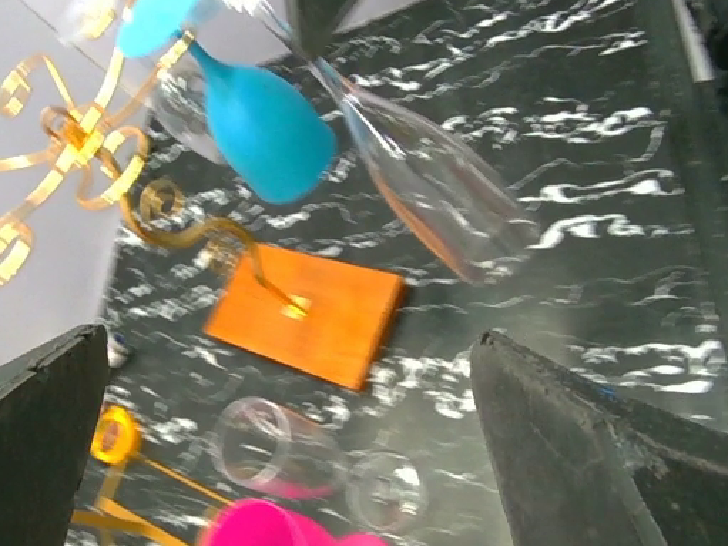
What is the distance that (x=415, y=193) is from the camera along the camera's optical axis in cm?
35.7

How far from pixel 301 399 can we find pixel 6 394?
0.540 metres

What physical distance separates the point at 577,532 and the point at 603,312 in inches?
18.34

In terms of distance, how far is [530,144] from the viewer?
636 millimetres

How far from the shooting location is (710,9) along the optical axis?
0.467 metres

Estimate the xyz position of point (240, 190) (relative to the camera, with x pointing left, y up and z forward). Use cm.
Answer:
(16.5, 10.9, 80.1)

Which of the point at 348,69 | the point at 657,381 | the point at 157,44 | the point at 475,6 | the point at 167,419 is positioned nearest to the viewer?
the point at 157,44

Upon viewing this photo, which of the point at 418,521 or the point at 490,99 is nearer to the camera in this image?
the point at 418,521

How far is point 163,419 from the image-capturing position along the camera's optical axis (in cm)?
69.0

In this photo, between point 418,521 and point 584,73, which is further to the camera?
point 584,73

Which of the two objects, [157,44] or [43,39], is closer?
[157,44]

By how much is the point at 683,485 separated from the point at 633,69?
2.072ft

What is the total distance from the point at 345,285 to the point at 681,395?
0.307 m

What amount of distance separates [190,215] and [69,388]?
0.733m

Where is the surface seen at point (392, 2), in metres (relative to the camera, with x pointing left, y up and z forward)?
(-0.036, 0.353, 0.806)

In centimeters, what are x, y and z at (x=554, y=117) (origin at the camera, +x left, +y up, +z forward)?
(-18.9, 15.5, 63.7)

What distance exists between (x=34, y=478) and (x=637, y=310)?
1.651 ft

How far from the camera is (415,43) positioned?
771mm

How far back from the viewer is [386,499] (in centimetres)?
54.0

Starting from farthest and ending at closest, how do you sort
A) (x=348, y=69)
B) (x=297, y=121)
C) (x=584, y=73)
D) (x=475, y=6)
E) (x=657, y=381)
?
1. (x=348, y=69)
2. (x=475, y=6)
3. (x=584, y=73)
4. (x=657, y=381)
5. (x=297, y=121)

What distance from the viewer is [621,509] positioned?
8.6 cm

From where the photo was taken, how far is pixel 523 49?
2.270 ft

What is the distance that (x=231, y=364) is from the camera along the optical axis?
683 millimetres
